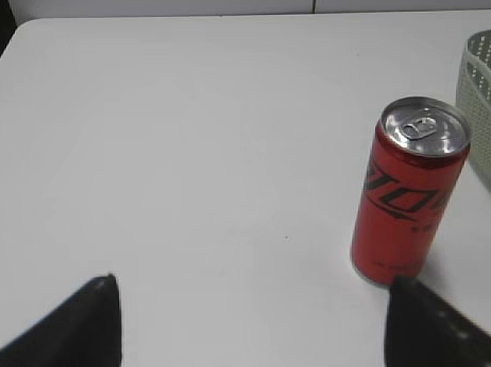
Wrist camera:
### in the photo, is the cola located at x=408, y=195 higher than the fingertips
yes

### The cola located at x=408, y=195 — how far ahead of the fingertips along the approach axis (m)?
0.206 meters

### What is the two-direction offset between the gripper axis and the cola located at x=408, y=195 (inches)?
4.0 inches to the right, then 2.1 inches down

